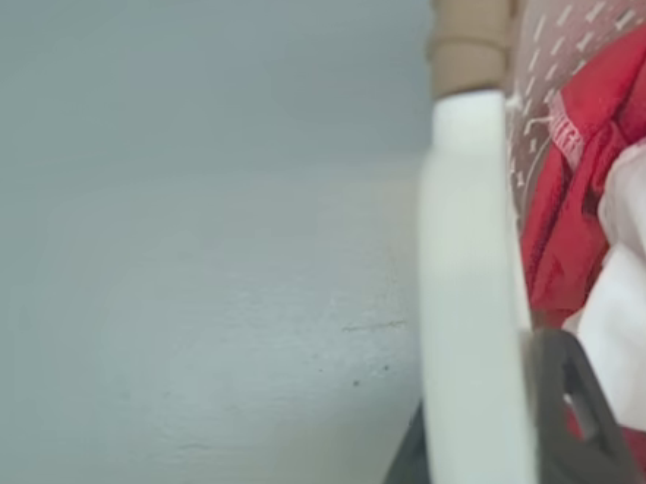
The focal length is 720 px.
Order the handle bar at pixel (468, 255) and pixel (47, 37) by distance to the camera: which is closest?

The handle bar at pixel (468, 255)

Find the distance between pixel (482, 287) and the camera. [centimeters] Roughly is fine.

8 cm

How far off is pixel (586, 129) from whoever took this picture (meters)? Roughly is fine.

0.16 m

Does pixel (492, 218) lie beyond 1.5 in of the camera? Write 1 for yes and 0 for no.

1

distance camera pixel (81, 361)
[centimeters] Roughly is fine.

25 cm

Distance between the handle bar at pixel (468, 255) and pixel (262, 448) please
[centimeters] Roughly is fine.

17 cm

